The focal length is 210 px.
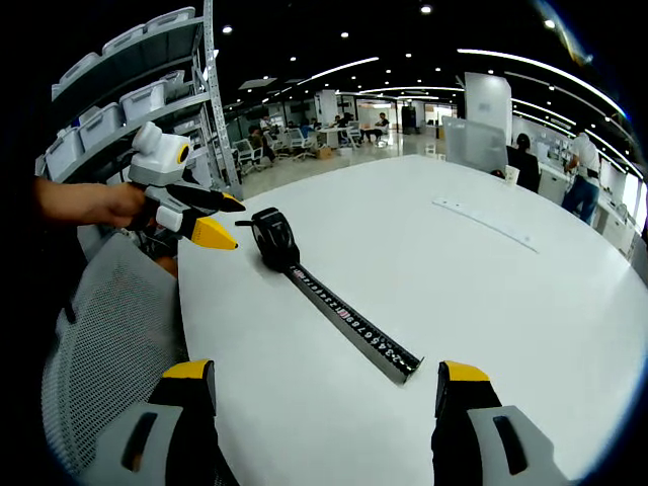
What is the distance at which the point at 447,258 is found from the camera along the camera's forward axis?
1.010 feet

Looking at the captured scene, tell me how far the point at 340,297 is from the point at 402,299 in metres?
0.079

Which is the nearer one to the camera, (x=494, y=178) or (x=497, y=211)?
(x=497, y=211)

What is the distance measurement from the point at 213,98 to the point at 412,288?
106.1 centimetres

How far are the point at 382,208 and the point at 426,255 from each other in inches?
7.37

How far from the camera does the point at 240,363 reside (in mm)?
201

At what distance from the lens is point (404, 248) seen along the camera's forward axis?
13.35 inches

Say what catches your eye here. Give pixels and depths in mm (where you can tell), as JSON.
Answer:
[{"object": "mesh chair", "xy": [102, 324]}, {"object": "case", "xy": [274, 231], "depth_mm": 293}]

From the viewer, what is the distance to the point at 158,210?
0.538 feet

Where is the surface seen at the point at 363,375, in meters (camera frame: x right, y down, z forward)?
(0.035, 0.114, 0.184)

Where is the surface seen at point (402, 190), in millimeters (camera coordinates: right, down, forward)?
(206, -183, 546)

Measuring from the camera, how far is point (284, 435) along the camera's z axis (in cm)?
13.8

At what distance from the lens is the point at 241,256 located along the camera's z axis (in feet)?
1.200

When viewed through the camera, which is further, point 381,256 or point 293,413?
point 381,256

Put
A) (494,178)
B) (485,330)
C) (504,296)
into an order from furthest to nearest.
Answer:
(494,178)
(504,296)
(485,330)

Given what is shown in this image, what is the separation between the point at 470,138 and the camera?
876 millimetres

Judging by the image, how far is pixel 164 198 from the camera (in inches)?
6.87

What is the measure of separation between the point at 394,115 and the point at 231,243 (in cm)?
611.4
